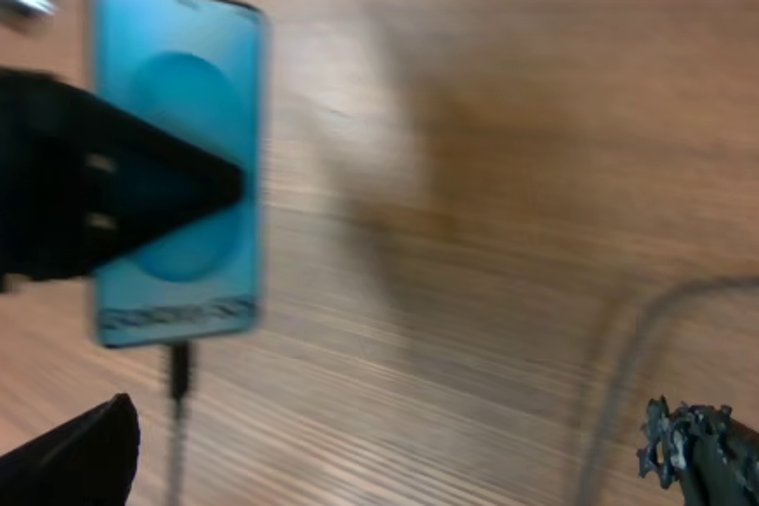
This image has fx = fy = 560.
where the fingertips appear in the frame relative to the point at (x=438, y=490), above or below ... above
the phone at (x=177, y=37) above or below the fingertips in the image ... above
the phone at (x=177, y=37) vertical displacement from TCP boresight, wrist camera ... up 1.9 inches
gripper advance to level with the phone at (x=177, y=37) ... 5.4 inches
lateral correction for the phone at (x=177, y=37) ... left
